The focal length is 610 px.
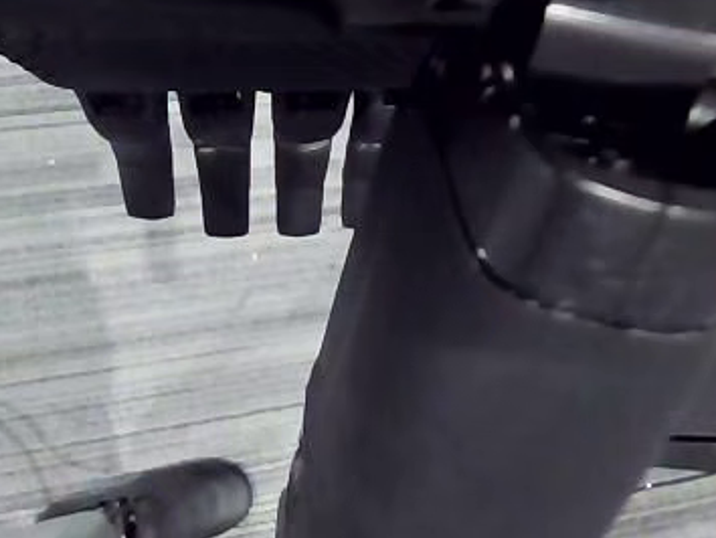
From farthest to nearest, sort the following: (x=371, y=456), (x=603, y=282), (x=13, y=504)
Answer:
(x=13, y=504), (x=371, y=456), (x=603, y=282)

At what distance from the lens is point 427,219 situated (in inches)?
2.53

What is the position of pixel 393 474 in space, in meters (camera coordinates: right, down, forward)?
(0.004, 0.026, 0.077)

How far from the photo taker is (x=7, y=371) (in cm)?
55.9

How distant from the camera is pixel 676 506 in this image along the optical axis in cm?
66.8

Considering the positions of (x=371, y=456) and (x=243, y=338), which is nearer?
(x=371, y=456)

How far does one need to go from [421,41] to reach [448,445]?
0.045 meters

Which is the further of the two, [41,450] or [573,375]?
[41,450]

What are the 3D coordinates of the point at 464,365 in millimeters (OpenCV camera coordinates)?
(11, 10, 66)

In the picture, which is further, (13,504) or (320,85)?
(13,504)

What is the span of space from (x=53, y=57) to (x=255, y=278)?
0.566 m

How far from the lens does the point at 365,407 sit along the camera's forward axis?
7.7 centimetres

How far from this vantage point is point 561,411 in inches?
2.65

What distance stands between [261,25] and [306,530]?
7.5 cm

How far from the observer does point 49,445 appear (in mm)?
551

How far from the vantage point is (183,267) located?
618 millimetres

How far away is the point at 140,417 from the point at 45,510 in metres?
0.113

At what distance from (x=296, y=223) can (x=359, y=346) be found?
0.292 feet

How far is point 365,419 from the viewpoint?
77 mm

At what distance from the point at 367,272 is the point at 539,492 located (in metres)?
0.033

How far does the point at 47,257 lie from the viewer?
59.3cm

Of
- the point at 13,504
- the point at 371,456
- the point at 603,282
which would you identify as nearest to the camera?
the point at 603,282

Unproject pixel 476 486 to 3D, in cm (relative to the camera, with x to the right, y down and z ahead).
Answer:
(1.4, 2.6, 7.5)
